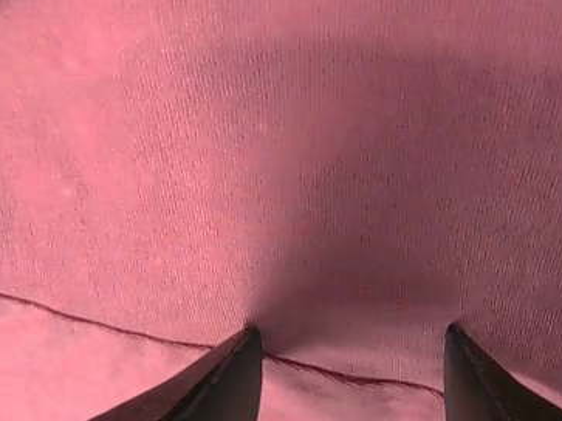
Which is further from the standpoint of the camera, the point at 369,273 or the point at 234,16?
the point at 369,273

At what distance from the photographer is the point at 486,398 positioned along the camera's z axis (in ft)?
0.304

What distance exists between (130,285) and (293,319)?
0.126 ft

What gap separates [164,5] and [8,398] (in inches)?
5.26

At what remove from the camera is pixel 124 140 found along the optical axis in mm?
122

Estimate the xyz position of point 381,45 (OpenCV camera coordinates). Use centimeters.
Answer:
(1.6, -2.7, 10.0)

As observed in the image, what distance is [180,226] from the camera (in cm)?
13.2

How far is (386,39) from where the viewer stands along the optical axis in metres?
0.099

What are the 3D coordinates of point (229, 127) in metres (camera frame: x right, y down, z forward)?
(-0.009, -0.015, 0.115)

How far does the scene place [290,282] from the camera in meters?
0.135

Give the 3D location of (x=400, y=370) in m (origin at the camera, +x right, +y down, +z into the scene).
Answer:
(0.029, 0.039, 0.144)

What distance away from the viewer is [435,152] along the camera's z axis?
10.9 centimetres

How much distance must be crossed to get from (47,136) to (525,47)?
0.089 m

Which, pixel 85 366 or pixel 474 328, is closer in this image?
pixel 474 328

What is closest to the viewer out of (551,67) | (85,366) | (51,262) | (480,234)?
(551,67)

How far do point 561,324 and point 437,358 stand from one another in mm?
30

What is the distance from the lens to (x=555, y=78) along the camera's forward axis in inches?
3.78

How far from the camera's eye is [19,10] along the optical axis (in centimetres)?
11.0

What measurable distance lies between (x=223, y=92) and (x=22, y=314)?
85 millimetres

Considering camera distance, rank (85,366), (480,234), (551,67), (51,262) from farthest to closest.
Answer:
(85,366)
(51,262)
(480,234)
(551,67)

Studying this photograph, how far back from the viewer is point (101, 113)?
120 millimetres

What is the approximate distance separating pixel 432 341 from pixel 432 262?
0.077ft
